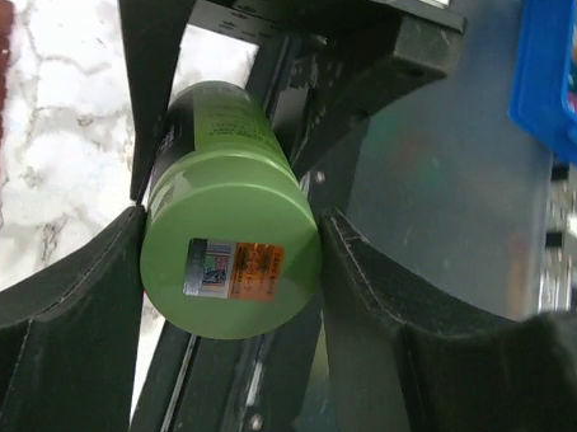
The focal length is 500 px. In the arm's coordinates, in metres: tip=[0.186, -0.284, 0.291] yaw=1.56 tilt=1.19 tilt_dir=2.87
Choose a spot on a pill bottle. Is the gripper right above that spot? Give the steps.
Pill bottle: at (230, 249)
Where the gripper would land: (236, 219)
Offset right in the image ≈ -0.010 m
Offset up in the image ≈ -0.009 m
Image right, in the arm's axes = (cos(yaw), sin(yaw)) = (cos(1.56), sin(1.56)) = (0.011, 1.000)
Image up, in the arm's axes = (-sin(yaw), cos(yaw)) = (-1.000, 0.011)
Move = offset right × image right + offset up × image up = -0.010 × (0.011, 1.000) + (-0.009) × (-1.000, 0.011) = (0.009, -0.010) m
New position = tip + move = (0.186, -0.284) + (0.009, -0.010) = (0.195, -0.294) m
Length of the move = √(0.009² + (-0.010)²) = 0.013 m
Lined up (within 0.02 m)? 0.013 < 0.02, so yes
